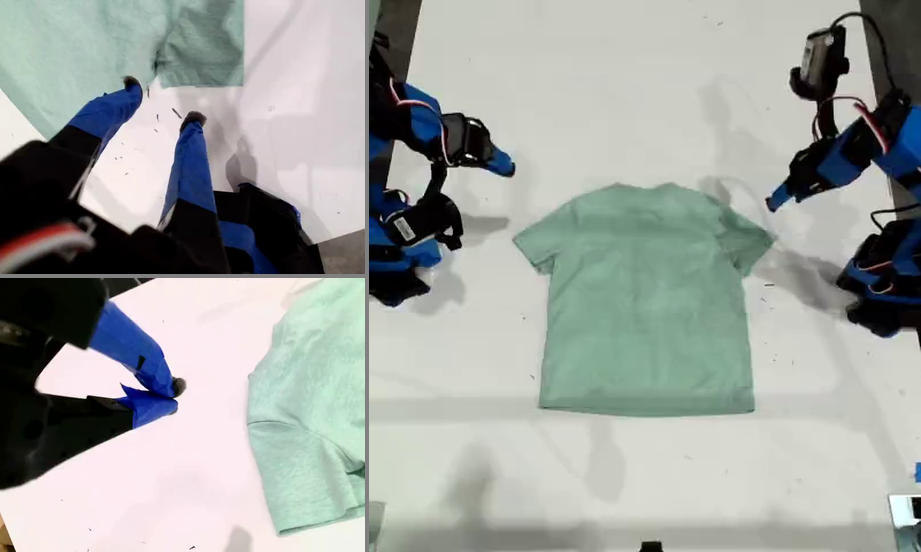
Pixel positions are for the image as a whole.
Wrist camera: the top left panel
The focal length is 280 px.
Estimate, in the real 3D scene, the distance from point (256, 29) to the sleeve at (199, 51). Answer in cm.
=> 5.7 cm
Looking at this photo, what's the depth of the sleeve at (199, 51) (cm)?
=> 28.1 cm
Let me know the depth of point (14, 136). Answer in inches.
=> 15.8 in
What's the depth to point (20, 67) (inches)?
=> 13.8 in
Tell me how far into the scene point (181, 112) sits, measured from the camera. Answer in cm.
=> 31.4 cm
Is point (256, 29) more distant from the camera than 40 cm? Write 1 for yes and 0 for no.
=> 0
